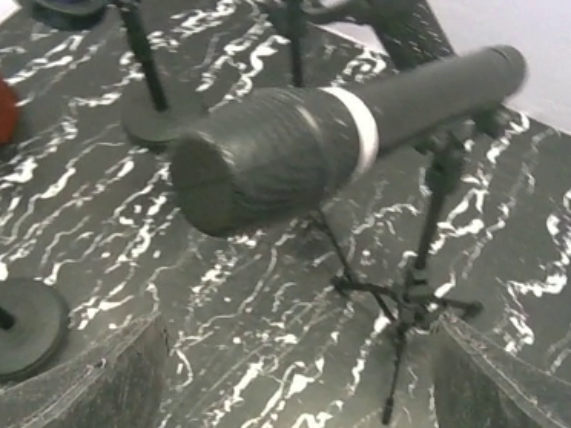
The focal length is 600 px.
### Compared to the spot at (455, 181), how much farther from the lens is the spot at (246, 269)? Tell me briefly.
The depth of the spot at (246, 269) exceeds that of the spot at (455, 181) by 11.7 inches.

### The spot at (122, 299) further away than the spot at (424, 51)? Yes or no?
yes

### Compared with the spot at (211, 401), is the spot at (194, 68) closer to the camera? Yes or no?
no

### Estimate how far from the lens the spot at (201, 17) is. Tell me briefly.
From the lens, the spot at (201, 17) is about 35.6 inches away.

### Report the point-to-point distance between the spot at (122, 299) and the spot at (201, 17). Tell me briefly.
The real-world distance between the spot at (122, 299) and the spot at (201, 17) is approximately 17.9 inches.

